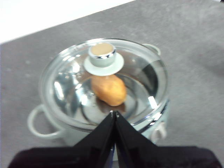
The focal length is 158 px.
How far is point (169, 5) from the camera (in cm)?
80.1
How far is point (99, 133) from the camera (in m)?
0.09
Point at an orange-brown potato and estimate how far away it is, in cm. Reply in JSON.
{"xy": [108, 90], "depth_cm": 33.1}
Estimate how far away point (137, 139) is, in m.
0.09
